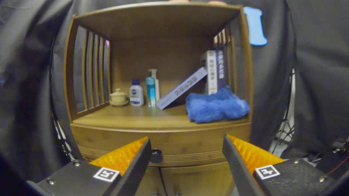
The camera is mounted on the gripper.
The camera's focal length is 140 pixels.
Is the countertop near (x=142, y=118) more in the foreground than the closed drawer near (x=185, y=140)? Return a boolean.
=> False
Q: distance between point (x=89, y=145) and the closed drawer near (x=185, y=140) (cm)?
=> About 29.5 centimetres.
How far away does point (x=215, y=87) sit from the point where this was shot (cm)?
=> About 52.3 centimetres.
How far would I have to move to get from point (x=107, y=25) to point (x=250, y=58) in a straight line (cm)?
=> About 51.5 centimetres.
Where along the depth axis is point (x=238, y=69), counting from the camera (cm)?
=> About 43.3 centimetres.
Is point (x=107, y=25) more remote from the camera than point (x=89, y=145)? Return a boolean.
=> True
